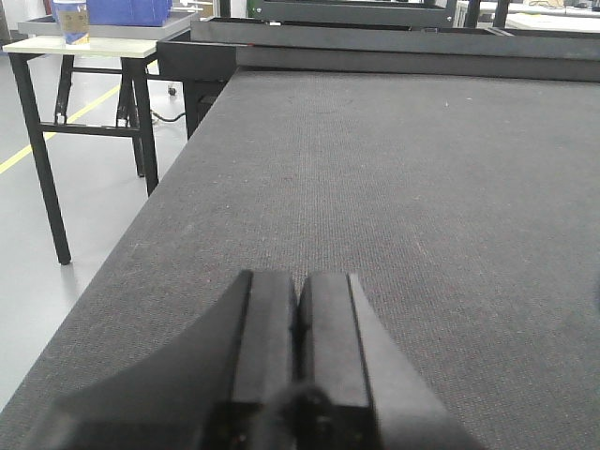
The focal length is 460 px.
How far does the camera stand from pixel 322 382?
0.251ft

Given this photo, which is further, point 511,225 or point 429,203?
point 429,203

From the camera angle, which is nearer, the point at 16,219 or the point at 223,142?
the point at 223,142

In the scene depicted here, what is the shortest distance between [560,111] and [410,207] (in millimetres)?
478

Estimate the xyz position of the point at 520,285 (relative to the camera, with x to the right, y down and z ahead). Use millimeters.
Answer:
(166, 58, 335)

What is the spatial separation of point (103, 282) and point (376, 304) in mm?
190

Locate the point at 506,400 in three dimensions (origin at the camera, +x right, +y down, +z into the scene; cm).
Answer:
(11.4, 10.3, 24.5)

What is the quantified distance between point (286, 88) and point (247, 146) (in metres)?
0.300

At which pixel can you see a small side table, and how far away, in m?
[84,50], 1.273 m

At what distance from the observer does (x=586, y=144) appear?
2.023 feet

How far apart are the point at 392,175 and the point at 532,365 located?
10.64 inches

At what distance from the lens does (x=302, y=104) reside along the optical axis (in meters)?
0.749

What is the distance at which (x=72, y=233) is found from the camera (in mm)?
1867

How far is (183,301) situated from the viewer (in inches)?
12.15

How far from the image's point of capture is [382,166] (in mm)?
528

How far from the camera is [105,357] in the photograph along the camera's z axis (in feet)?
0.869

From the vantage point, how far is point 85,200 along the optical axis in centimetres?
212.6

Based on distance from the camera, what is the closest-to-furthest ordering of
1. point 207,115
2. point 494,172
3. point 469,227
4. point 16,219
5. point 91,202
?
point 469,227 → point 494,172 → point 207,115 → point 16,219 → point 91,202
